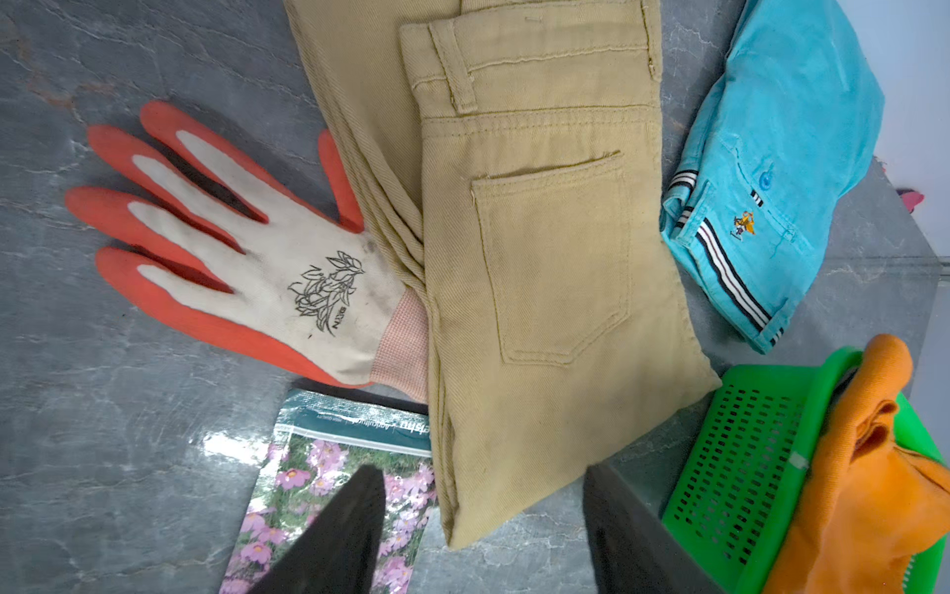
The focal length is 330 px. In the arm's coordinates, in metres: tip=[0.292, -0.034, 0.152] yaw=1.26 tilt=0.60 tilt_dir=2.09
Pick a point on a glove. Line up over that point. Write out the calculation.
Glove: at (246, 246)
Going straight down, the gripper lands at: (392, 370)
Offset right in the image: about -0.075 m
Offset up in the image: about 0.070 m
Image right, in the arm's axes = (cos(yaw), sin(yaw)) = (cos(1.26), sin(1.26)) = (0.306, 0.952)
Image up, in the arm's axes = (-sin(yaw), cos(yaw)) = (-0.952, 0.306)
Move = offset right * image right + offset up * image up = -0.075 * (0.306, 0.952) + 0.070 * (-0.952, 0.306) = (-0.090, -0.050) m
New position = tip + move = (0.292, -0.034) + (-0.090, -0.050) = (0.202, -0.084) m
Distance to move = sqrt((-0.090)^2 + (-0.050)^2) = 0.103 m
Already lined up (within 0.02 m)? 0.103 >= 0.02, so no
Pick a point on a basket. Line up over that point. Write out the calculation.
Basket: at (745, 451)
Going straight down, the gripper lands at: (392, 370)
Offset right in the image: about 0.290 m
Offset up in the image: about -0.085 m
Image right, in the arm's axes = (cos(yaw), sin(yaw)) = (cos(1.26), sin(1.26)) = (0.306, 0.952)
Image up, in the arm's axes = (-sin(yaw), cos(yaw)) = (-0.952, 0.306)
Move = offset right * image right + offset up * image up = 0.290 * (0.306, 0.952) + (-0.085) * (-0.952, 0.306) = (0.170, 0.250) m
New position = tip + move = (0.292, -0.034) + (0.170, 0.250) = (0.462, 0.216) m
Distance to move = sqrt(0.170^2 + 0.250^2) = 0.302 m
Already lined up (within 0.02 m)? 0.302 >= 0.02, so no
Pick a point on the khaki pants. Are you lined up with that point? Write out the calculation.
Khaki pants: at (540, 257)
Going straight down, the gripper lands at: (392, 370)
Offset right in the image: about 0.092 m
Offset up in the image: about 0.067 m
Image right, in the arm's axes = (cos(yaw), sin(yaw)) = (cos(1.26), sin(1.26)) = (0.306, 0.952)
Image up, in the arm's axes = (-sin(yaw), cos(yaw)) = (-0.952, 0.306)
Move = offset right * image right + offset up * image up = 0.092 * (0.306, 0.952) + 0.067 * (-0.952, 0.306) = (-0.036, 0.108) m
New position = tip + move = (0.292, -0.034) + (-0.036, 0.108) = (0.256, 0.074) m
Distance to move = sqrt((-0.036)^2 + 0.108^2) = 0.114 m
Lined up (within 0.02 m)? 0.114 >= 0.02, so no
